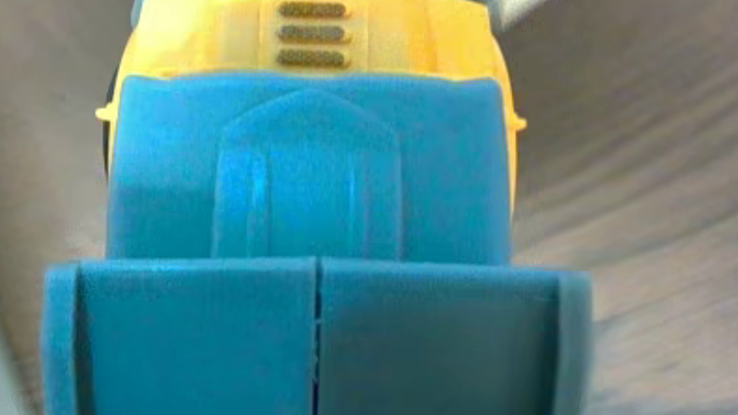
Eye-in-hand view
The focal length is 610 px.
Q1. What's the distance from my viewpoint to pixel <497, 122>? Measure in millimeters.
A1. 72 millimeters

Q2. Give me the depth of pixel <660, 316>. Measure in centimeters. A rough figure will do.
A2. 20 centimeters

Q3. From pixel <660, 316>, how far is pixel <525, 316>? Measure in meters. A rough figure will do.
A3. 0.16 meters

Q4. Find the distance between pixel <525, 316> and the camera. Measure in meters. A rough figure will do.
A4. 0.06 meters

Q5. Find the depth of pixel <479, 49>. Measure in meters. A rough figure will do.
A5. 0.08 meters

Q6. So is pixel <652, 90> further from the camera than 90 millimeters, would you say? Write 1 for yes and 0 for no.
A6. 1

